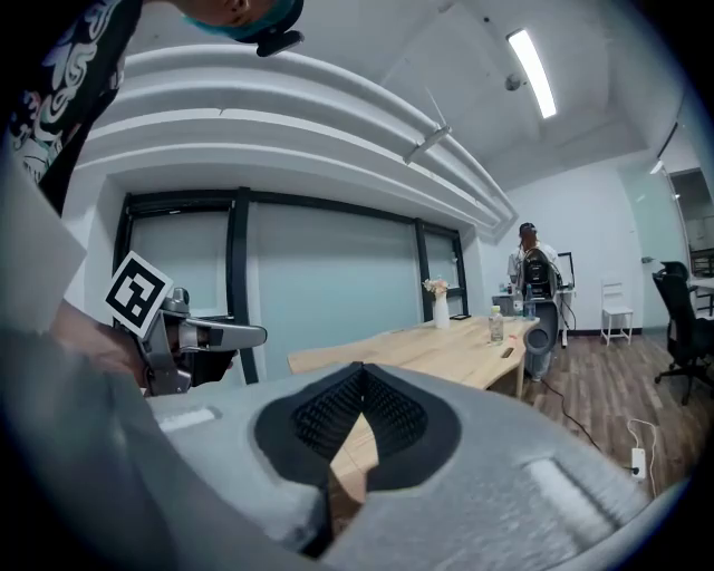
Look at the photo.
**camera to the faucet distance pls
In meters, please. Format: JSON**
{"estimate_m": null}

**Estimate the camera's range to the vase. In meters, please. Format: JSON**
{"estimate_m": 1.07}

